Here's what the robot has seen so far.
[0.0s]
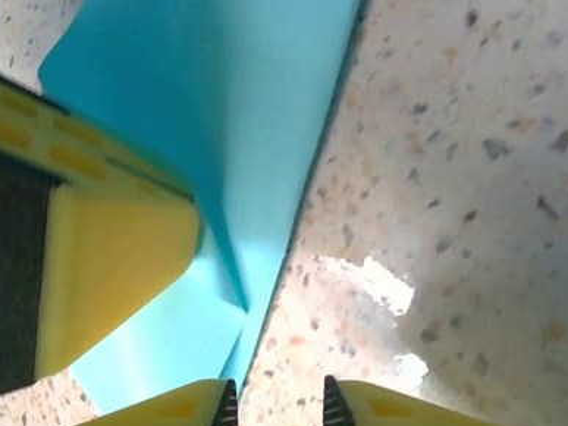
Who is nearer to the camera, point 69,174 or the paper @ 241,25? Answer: Point 69,174, by the look of it.
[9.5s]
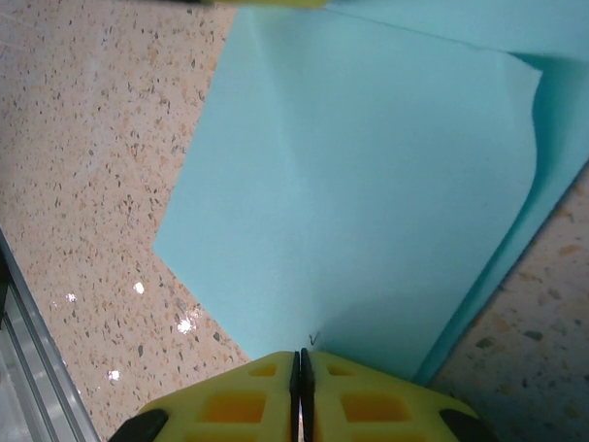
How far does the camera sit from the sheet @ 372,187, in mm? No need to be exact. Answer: The depth is 82 millimeters.
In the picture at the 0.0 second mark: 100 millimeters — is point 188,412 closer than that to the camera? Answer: Yes.
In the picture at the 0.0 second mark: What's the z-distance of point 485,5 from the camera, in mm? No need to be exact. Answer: 90 millimeters.
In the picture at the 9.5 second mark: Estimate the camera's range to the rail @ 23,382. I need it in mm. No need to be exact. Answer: That's 233 millimeters.
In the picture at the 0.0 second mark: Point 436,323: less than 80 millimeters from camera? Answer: No.
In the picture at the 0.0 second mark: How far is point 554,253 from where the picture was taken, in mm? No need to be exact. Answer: The depth is 88 millimeters.
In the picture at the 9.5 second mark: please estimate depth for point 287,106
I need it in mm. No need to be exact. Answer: That's 97 millimeters.
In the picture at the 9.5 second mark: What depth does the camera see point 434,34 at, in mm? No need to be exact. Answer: Its depth is about 73 millimeters.
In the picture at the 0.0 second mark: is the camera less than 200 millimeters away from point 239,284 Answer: Yes.
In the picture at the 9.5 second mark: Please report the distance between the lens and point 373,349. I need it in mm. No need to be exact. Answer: That's 83 millimeters.
